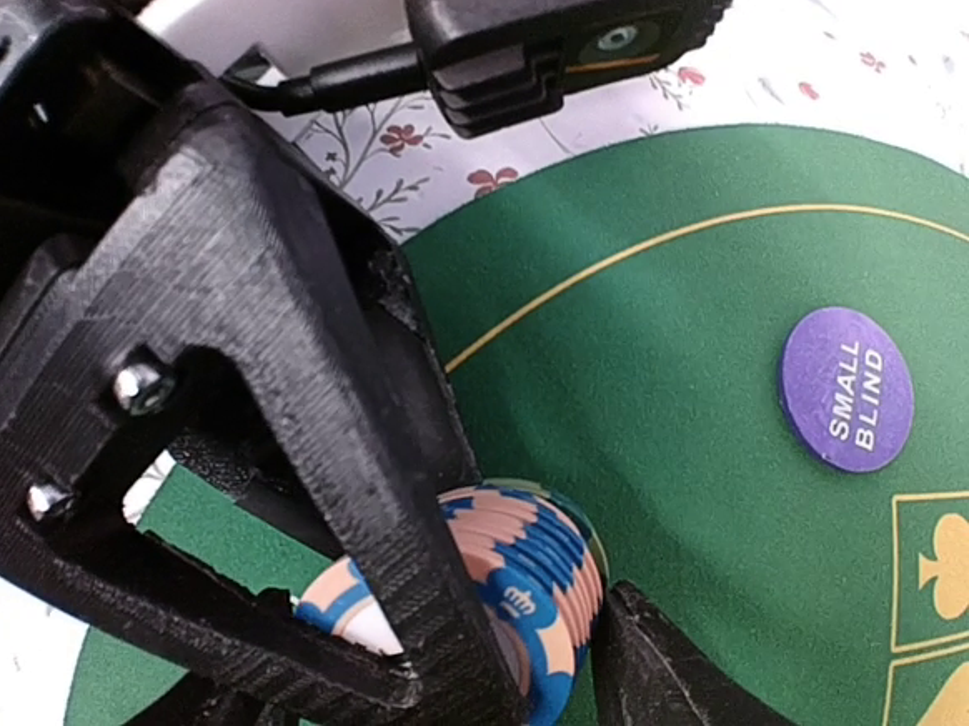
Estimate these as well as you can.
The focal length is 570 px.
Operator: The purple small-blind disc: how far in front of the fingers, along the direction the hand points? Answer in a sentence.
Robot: The gripper's remaining advance to be level with the purple small-blind disc is 0.045 m.
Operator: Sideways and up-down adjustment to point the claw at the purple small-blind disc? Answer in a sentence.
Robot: Lining up the fingers on the purple small-blind disc means moving them 0.108 m to the right and 0.021 m up.
